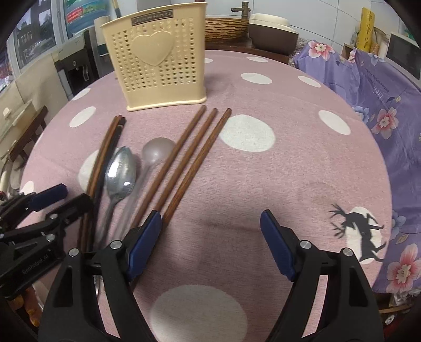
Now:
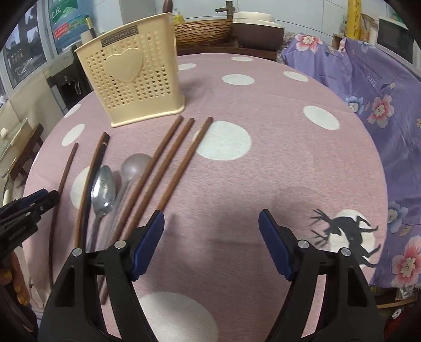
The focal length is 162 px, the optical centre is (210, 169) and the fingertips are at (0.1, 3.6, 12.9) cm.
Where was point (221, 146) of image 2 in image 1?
[247, 138]
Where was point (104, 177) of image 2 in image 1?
[124, 158]
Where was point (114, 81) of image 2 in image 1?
[138, 62]
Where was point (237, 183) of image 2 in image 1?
[265, 174]
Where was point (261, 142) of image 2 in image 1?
[284, 138]
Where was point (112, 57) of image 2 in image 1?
[141, 37]
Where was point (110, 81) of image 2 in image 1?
[134, 62]
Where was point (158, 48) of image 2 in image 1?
[191, 35]
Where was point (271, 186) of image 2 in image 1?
[295, 179]
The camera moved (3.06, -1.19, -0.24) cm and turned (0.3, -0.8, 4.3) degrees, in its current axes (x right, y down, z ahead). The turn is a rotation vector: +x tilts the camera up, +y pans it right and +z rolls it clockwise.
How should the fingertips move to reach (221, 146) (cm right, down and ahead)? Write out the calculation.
Match in image 1: (247, 138)
Lens distortion: small
Corrected for the turn = (247, 138) rotated by (-0.3, 0.8, -4.3) degrees = (247, 136)
Parallax in x = 247 - 221 = 26 px
Pixels from centre = 247 - 210 = 37 px
Depth = (focal length × move right - pixels from centre × move ahead) / parallax = (162 × 3.06 - 37 × (-0.24)) / 26 = (495.72 - (-8.88)) / 26 = 504.6 / 26 = 19.4 cm
Right of the camera = (x - centre x) × depth / focal length = (221 - 210) × 19.4 / 162 = 1.3 cm
Down from the camera = (y - centre y) × depth / focal length = (146 - 169) × 19.4 / 162 = -2.8 cm
Offset = (right, down, depth) - fingertips = (1.3, -2.8, 19.4) - (0.1, 3.6, 12.9) = (1.2, -6.4, 6.5) cm
Would the fingertips close on that exact spot? no
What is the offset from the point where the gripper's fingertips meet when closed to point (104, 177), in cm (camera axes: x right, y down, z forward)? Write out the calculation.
Match in image 1: (124, 158)
Lens distortion: too large to triangulate
Depth by eye ≈ 14.7 cm
Right of the camera ≈ -11.5 cm
Down from the camera ≈ 0.8 cm
Offset = (right, down, depth) - fingertips = (-11.5, 0.8, 14.7) - (0.1, 3.6, 12.9) = (-11.6, -2.8, 1.8) cm
Would the fingertips close on that exact spot? no
